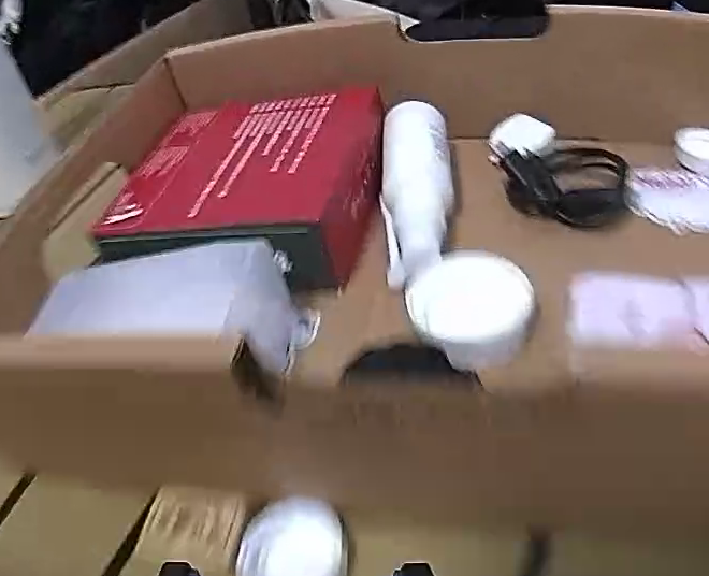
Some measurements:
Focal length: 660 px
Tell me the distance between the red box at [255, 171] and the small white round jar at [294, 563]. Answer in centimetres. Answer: roughly 15.6cm
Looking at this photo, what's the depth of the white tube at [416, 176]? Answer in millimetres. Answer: roughly 255mm
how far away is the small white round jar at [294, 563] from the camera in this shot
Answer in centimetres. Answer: roughly 16.1cm
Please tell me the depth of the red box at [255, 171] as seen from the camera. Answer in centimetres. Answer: roughly 26.0cm
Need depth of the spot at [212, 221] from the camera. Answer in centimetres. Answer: roughly 23.9cm
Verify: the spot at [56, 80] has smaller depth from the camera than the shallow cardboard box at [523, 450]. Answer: nope
